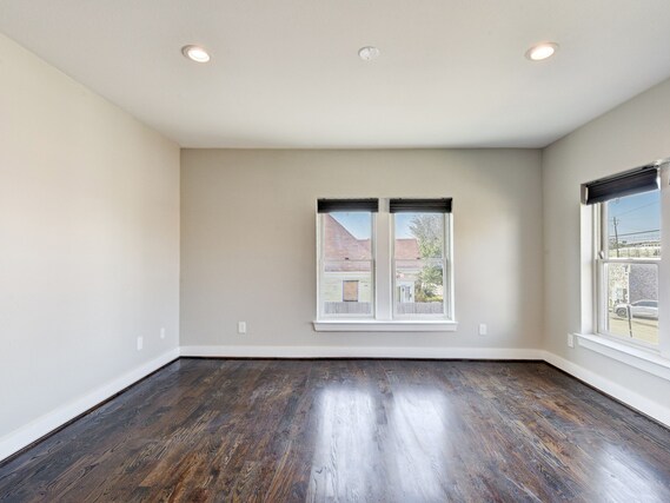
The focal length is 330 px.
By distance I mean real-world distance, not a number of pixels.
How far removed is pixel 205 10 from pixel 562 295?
400 cm

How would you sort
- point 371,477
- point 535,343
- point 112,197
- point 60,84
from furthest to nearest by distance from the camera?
point 535,343
point 112,197
point 60,84
point 371,477

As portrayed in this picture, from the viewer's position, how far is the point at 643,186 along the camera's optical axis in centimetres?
267

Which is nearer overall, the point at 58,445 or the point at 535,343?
the point at 58,445

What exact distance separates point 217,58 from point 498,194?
10.7 ft

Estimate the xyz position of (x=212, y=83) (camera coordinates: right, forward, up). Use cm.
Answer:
(-91, 244, 125)

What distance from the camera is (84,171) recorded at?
254 centimetres

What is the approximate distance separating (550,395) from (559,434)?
0.72m

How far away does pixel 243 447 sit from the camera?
6.95ft

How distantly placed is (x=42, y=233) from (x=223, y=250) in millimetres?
1841

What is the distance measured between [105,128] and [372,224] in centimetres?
279

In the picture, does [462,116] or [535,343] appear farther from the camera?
[535,343]

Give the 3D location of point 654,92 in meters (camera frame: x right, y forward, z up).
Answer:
(2.37, 2.50, 1.18)

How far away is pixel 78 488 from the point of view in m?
1.74

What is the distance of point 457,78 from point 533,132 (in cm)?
154

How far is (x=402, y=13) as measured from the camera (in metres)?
1.74

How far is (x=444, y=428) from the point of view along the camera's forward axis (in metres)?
2.37

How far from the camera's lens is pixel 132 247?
3107 millimetres

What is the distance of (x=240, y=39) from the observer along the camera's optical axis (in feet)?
6.37

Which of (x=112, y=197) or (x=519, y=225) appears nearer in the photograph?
(x=112, y=197)

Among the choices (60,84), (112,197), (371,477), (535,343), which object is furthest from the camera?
(535,343)

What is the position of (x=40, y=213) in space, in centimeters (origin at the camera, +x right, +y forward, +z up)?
(-197, 217, 25)

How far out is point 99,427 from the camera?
2.35m
